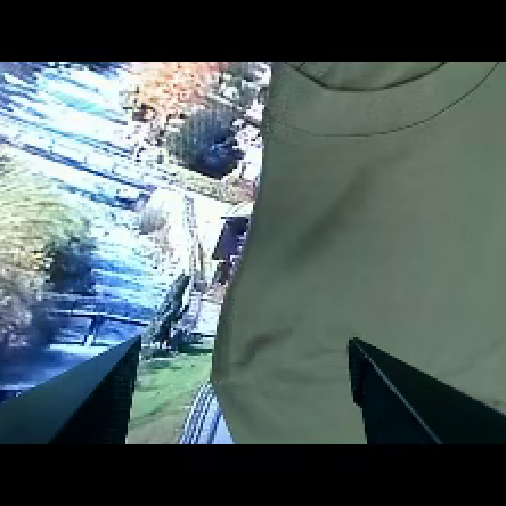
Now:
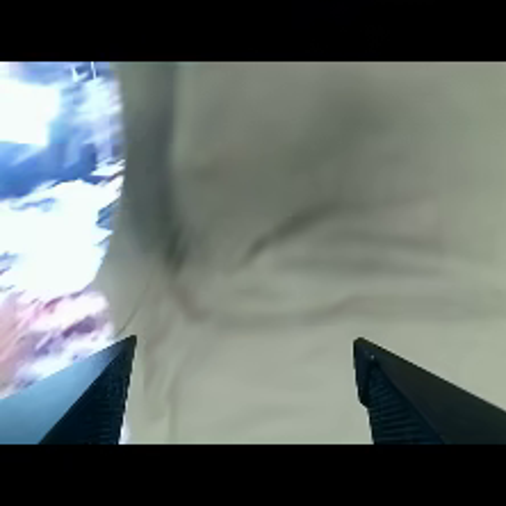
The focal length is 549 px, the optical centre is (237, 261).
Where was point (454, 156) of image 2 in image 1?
out of view
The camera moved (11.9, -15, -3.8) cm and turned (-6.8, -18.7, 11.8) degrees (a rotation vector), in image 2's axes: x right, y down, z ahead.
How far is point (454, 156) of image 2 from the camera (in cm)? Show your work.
In image 1: out of view, so can't triangulate
Estimated depth ~ 25.4 cm
